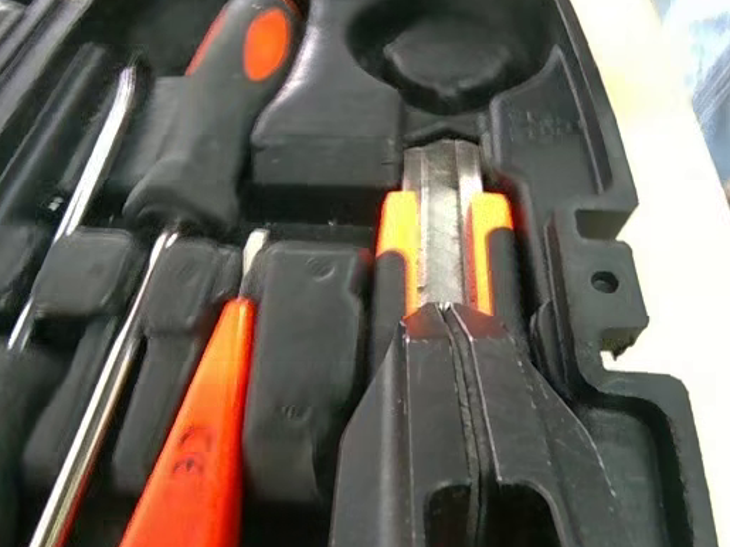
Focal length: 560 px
### delta depth the point at column 301, row 64 vs the point at column 74, row 479, in cm? Just the number.
5.4

### Estimate the camera's range to the point at column 336, row 82. I need it in cm. Just the number.
14.3

### Which is the more distant of the point at column 54, row 54 and the point at column 2, row 230?
point at column 54, row 54

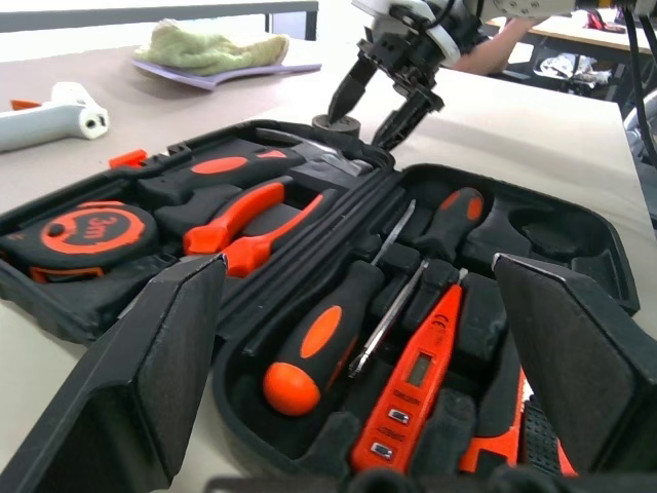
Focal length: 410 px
### delta depth the point at column 487, row 154 vs the point at column 596, row 239, in cm? Just the number.
14.9

### Estimate the camera's range to the point at column 552, row 348. I need it in cm. Just the number.
7.7

### Which is the more distant of the point at column 172, row 340 and the point at column 157, row 65?
point at column 157, row 65

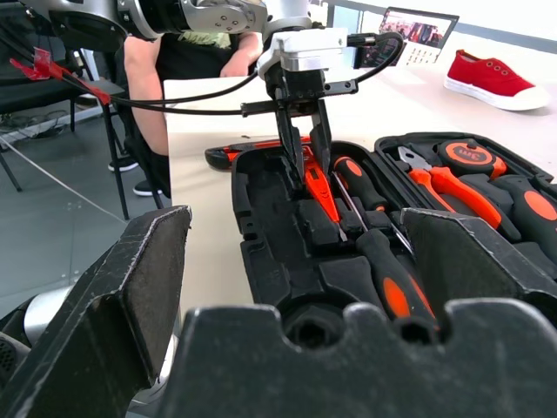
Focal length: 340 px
### delta depth the point at column 391, row 206 vs the point at column 186, row 322, in cm? Just the number.
24.1

### Estimate the camera's range to the point at column 492, row 142. I need it in cm. Just the number.
37.8

### Which is the more distant of the point at column 246, row 360 and the point at column 345, row 157?
point at column 345, row 157

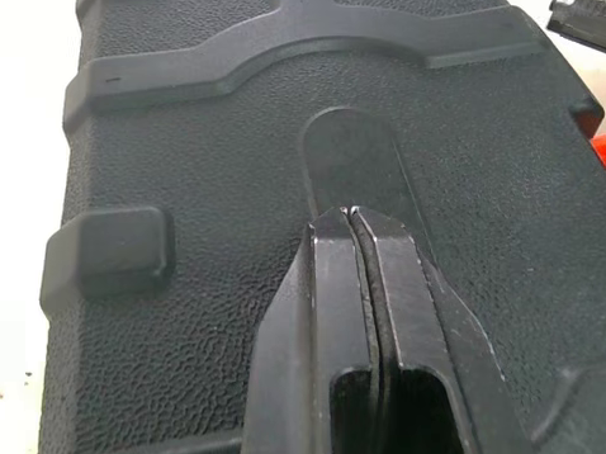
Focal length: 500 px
### Estimate the camera's range to the point at column 79, row 388. I need it in cm. Just the number.
9.0

### Which is the more distant of the point at column 375, row 329 and the point at column 538, row 279?
point at column 538, row 279

